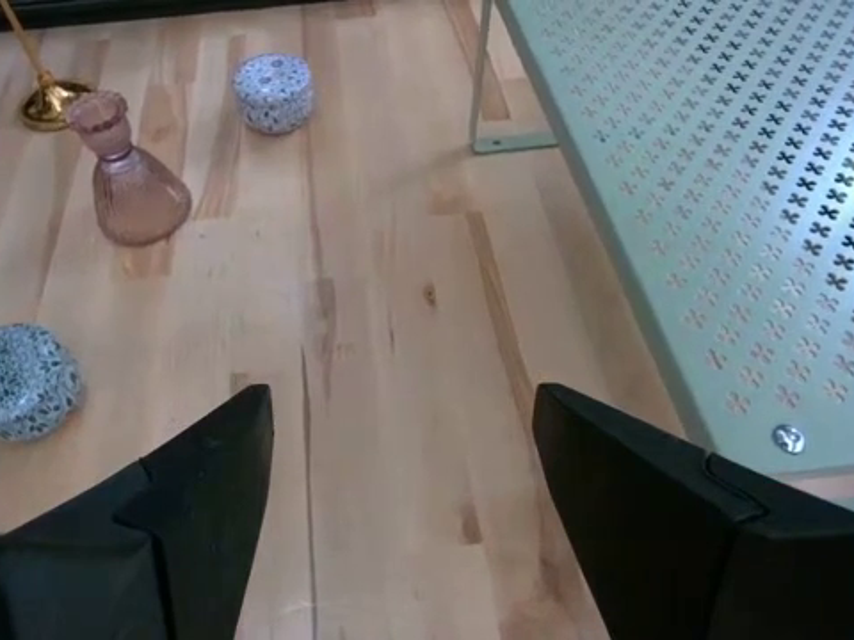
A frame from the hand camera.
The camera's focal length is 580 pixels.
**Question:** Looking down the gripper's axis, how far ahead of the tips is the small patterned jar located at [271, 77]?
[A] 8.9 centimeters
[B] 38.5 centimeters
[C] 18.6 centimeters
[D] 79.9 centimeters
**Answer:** B

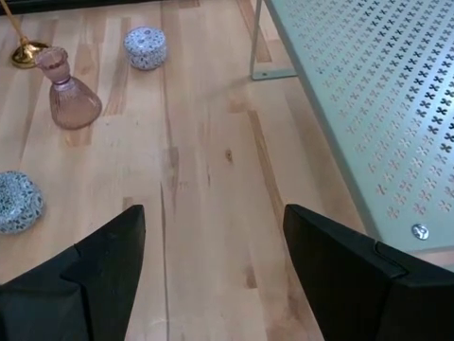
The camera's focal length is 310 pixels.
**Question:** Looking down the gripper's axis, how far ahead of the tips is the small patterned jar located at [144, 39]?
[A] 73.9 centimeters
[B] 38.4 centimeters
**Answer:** B

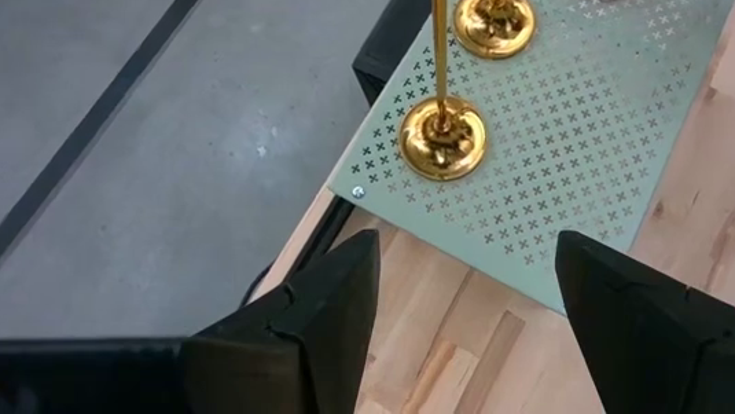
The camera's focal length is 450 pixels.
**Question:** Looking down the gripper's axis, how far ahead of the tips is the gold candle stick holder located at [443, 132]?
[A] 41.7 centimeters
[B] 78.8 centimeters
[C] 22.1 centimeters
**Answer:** C

